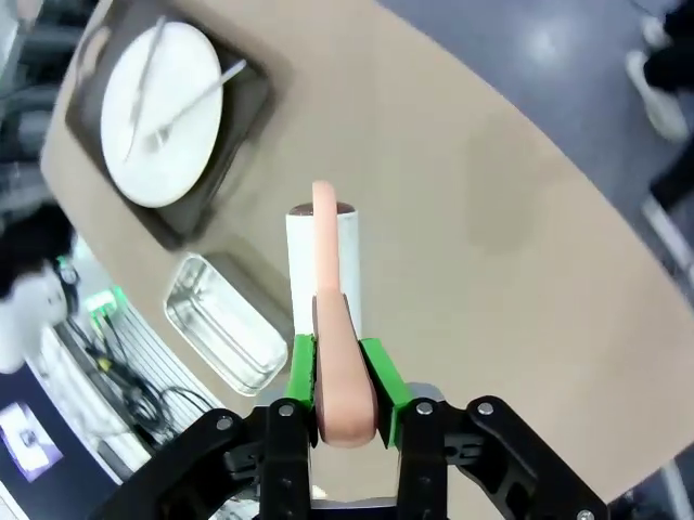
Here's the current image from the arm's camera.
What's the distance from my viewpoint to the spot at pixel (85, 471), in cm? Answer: It's 82 cm away.
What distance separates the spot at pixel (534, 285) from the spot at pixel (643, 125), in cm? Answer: About 86 cm apart.
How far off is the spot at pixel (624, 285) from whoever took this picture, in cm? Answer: Depth: 35 cm.
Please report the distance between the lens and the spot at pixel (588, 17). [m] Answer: Somewhere near 0.78 m.
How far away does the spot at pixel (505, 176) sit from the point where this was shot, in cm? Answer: It's about 37 cm away.
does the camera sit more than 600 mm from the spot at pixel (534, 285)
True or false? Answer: False.
